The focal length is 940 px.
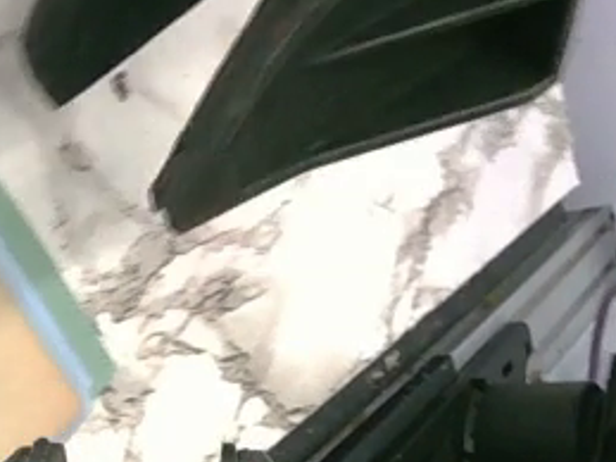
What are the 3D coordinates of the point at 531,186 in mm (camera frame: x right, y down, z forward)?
(138, -26, 617)

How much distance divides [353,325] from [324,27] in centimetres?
25.5

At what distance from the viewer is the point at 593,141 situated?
2.356ft

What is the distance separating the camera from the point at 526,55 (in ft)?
0.624

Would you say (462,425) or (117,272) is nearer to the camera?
(117,272)

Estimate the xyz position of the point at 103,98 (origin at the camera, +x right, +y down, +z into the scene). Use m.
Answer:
(-0.064, -0.041, 0.291)

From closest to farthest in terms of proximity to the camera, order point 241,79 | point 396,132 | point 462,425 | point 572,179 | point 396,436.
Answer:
point 241,79, point 396,132, point 396,436, point 462,425, point 572,179

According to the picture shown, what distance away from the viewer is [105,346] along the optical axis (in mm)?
277

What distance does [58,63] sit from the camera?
19.4 cm

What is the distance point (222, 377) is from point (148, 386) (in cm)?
3.9

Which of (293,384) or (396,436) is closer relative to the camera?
(293,384)

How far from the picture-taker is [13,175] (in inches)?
10.07

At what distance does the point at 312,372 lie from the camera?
375 mm

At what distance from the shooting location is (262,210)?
0.359 m

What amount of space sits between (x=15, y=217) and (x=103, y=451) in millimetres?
74

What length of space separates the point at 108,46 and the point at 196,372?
0.465 feet

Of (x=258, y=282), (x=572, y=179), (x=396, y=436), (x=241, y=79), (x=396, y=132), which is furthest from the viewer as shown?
(x=572, y=179)

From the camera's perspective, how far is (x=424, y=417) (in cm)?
44.3

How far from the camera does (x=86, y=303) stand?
274mm

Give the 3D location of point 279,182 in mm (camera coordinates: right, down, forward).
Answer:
(-6, -9, 181)

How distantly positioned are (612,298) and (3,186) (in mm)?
555
